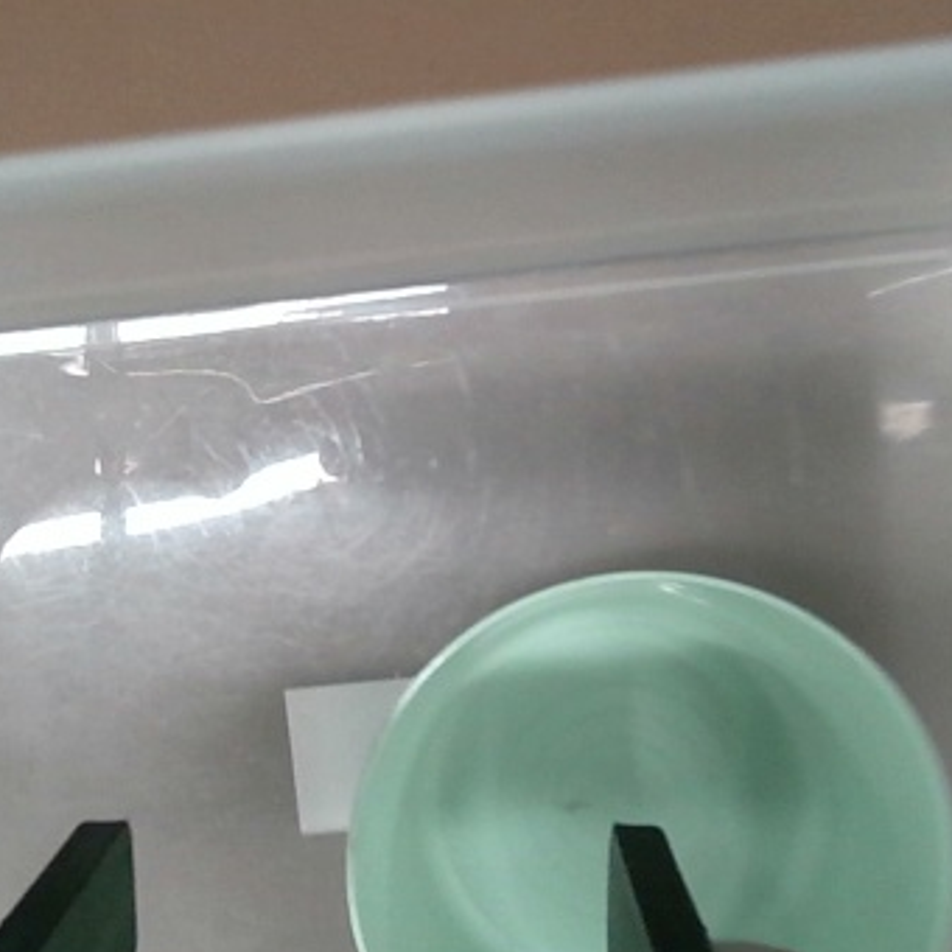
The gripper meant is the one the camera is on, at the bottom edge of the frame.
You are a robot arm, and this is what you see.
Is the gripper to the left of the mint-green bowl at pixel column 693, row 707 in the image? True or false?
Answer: True.
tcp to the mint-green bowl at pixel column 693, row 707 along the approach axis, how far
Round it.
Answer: 3in.
